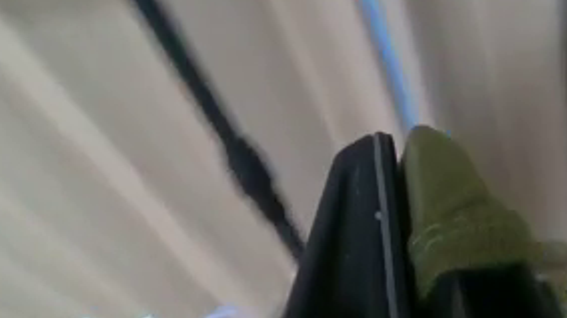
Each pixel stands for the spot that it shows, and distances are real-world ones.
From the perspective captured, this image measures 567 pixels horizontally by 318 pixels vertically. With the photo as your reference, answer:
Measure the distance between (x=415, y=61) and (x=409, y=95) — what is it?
55 mm

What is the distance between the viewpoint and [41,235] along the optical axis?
111.9cm

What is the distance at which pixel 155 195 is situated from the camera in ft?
3.334

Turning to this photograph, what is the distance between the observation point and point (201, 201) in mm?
1027

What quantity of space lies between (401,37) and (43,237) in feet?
2.349

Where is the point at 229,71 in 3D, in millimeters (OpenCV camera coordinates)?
(-61, -105, 794)

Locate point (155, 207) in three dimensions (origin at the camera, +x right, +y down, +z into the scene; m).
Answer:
(-0.197, 0.077, 1.047)

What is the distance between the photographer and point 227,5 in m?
0.719

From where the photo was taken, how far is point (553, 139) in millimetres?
849

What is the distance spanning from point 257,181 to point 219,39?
27.1 centimetres

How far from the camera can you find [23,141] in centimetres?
92.0

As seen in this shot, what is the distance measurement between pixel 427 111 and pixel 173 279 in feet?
2.095

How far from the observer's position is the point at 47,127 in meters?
0.898

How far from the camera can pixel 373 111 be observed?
83.5cm

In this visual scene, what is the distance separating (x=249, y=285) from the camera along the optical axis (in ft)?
4.104

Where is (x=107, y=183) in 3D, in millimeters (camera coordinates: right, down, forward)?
(-258, 37, 996)
